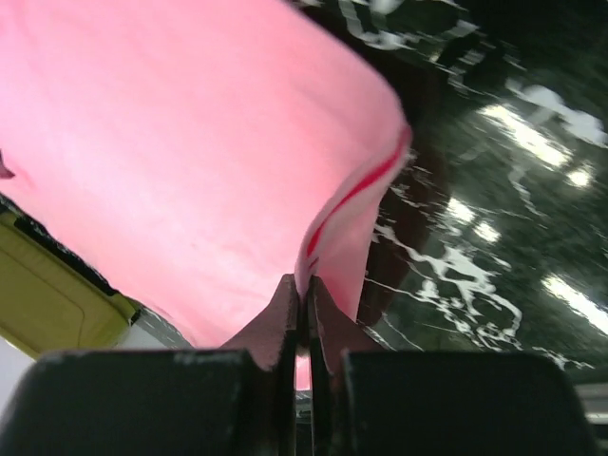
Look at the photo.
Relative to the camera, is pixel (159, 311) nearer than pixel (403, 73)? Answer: No
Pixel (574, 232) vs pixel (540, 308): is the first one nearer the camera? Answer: Yes
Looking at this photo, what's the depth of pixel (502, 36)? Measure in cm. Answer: Approximately 11.5 cm
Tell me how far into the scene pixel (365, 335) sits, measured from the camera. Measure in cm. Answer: Approximately 8.2 cm
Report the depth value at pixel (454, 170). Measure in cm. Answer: Approximately 15.8 cm
